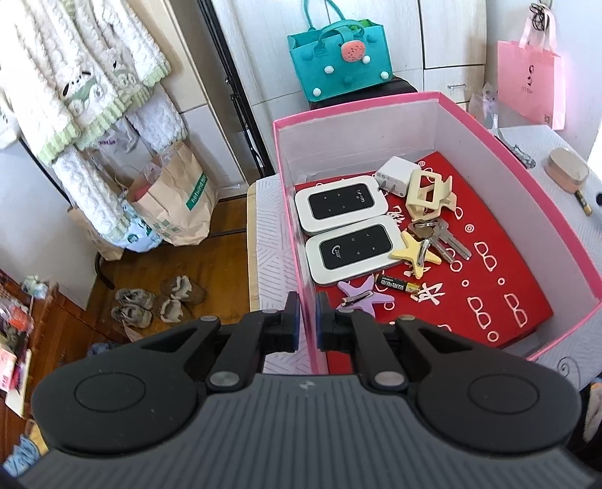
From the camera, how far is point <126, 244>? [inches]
39.8 in
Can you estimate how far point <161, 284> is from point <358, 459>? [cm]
129.9 cm
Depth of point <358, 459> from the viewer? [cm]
3.6 cm
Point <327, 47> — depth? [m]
0.678 m
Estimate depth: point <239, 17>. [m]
0.707 m
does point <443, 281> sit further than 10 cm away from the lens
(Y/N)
Y
